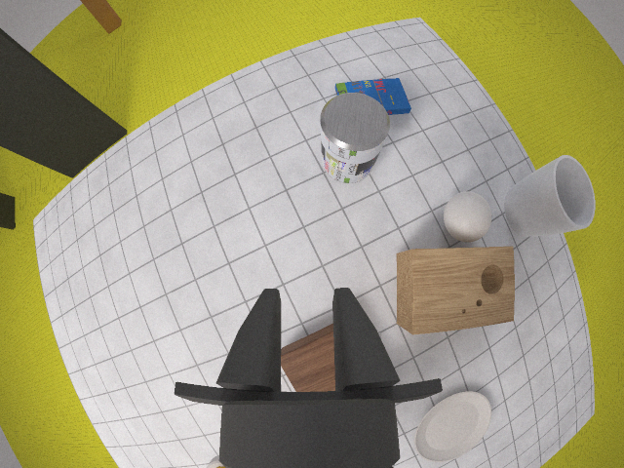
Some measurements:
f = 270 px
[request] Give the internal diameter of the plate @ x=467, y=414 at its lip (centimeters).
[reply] 12.9 cm
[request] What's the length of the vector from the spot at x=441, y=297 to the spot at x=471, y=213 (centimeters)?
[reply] 10.8 cm
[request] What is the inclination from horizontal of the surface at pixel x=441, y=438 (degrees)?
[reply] 0 deg
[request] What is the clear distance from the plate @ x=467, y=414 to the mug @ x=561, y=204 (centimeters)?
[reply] 24.7 cm
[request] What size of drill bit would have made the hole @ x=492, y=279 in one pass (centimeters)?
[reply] 3.5 cm
